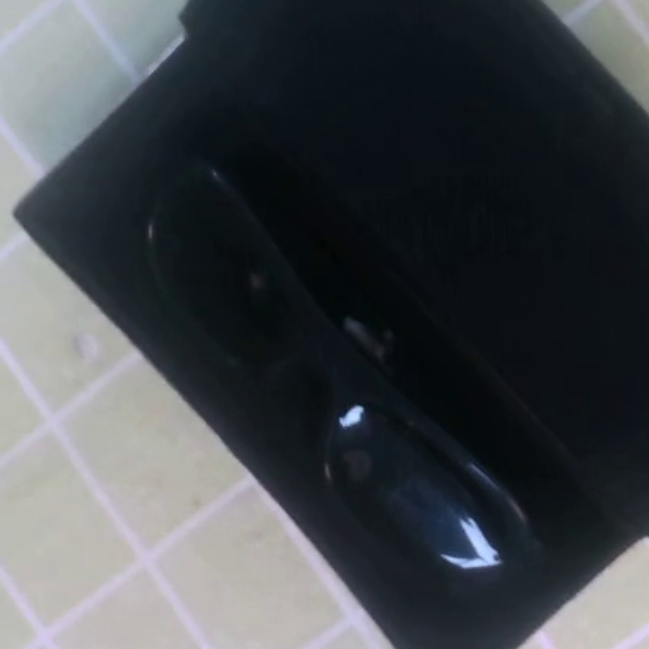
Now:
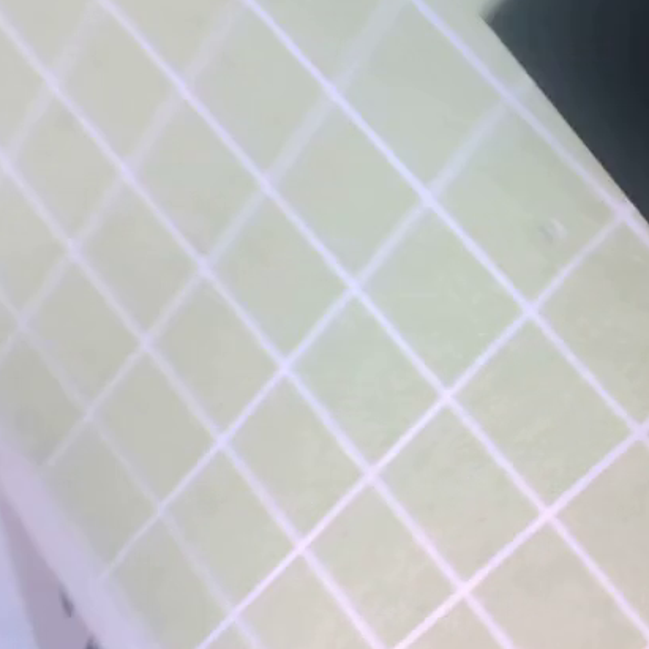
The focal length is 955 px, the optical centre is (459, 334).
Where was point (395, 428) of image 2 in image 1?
out of view
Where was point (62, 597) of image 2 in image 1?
out of view
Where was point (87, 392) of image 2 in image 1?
out of view
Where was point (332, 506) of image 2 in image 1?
out of view
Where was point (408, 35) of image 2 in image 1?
out of view
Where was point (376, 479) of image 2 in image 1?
out of view
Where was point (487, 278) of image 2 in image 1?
[11, 382]
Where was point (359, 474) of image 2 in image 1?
out of view
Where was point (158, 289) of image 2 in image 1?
out of view
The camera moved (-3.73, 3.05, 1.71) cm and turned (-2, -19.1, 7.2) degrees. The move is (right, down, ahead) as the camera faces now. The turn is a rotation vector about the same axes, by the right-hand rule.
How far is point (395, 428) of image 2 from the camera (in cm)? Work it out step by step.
Same point in image 1: out of view, so can't triangulate
Depth by eye ≈ 31.9 cm
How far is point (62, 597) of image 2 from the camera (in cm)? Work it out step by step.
Same point in image 1: out of view, so can't triangulate
Depth by eye ≈ 40.2 cm
